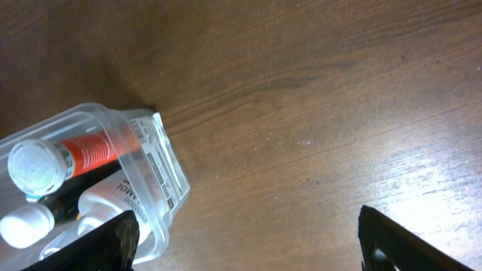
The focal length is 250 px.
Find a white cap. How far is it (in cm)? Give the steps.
Location: (27, 224)
Opposite edges: (17, 209), (36, 241)
Span in the image = sqrt((36 - 17)**2 + (241 - 209)**2) = 37 px
Real span ~ 3.0 cm
Distance = focal length * real span / span in the image = 250 * 3.0 / 37 = 20.3 cm
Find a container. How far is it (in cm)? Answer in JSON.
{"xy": [151, 166], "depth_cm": 21.1}
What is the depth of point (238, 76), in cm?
25.6
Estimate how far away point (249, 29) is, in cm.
24.6
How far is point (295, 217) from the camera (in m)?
0.276
